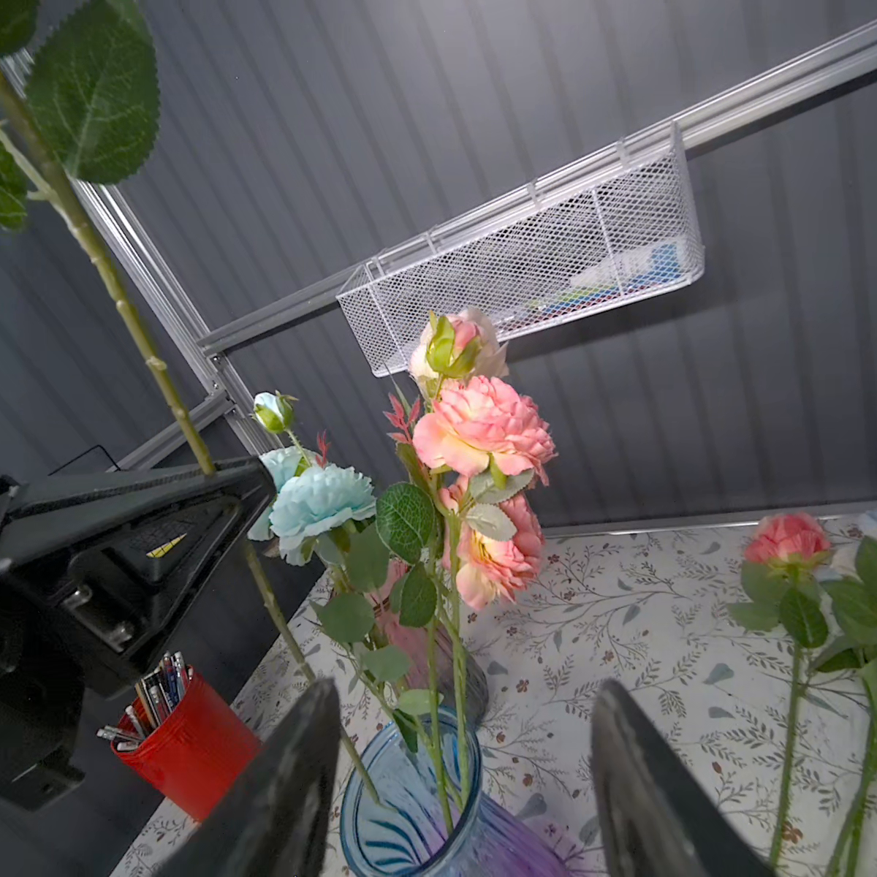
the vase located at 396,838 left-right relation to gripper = Left
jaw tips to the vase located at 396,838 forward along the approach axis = 11 cm
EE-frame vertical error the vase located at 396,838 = Down 28 cm
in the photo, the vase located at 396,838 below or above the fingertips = Below
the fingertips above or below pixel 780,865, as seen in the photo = Above
